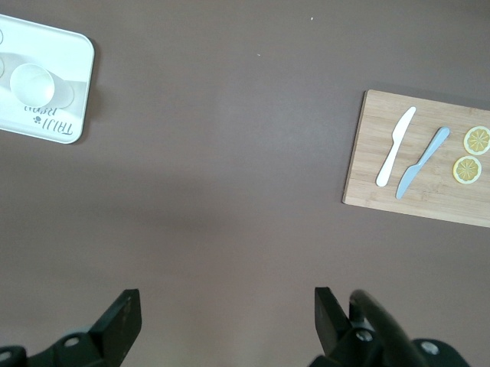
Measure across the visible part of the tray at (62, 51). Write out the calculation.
Physical size ≈ 22.2 cm
Edge pixels: (32, 135), (48, 26)
Size in the image = √((48 − 32)² + (135 − 26)²) = 110 px
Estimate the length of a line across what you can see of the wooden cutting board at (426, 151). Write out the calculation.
Physical size ≈ 23.7 cm
Edge pixels: (416, 214), (435, 101)
Size in the image = √((435 − 416)² + (214 − 101)²) = 115 px
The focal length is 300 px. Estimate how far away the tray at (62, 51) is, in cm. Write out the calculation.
Depth = focal length × physical size / size in the image = 300 × 22.2 / 110 = 60.5 cm
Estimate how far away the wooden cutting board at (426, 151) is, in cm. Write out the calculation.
Depth = focal length × physical size / size in the image = 300 × 23.7 / 115 = 61.8 cm
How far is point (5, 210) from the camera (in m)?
0.63
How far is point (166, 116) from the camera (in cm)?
61.2
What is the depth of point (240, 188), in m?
0.63
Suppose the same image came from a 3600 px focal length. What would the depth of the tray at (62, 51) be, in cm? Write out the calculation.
Depth = focal length × physical size / size in the image = 3600 × 22.2 / 110 = 726.5 cm
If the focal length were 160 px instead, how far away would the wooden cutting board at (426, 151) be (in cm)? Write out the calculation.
Depth = focal length × physical size / size in the image = 160 × 23.7 / 115 = 33.0 cm
